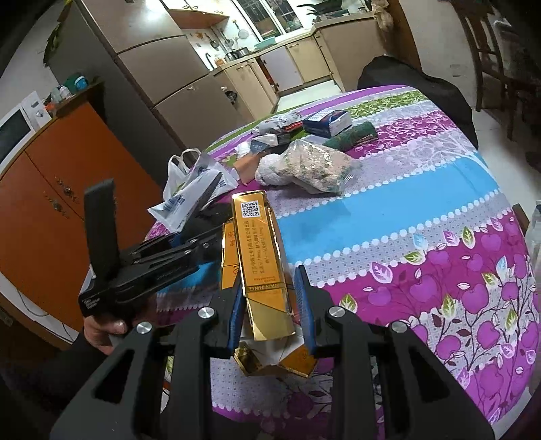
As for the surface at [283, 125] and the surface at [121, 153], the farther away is the surface at [121, 153].
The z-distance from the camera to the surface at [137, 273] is 134 millimetres.
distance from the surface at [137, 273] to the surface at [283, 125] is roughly 311 millimetres
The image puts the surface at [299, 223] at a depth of 213 millimetres.
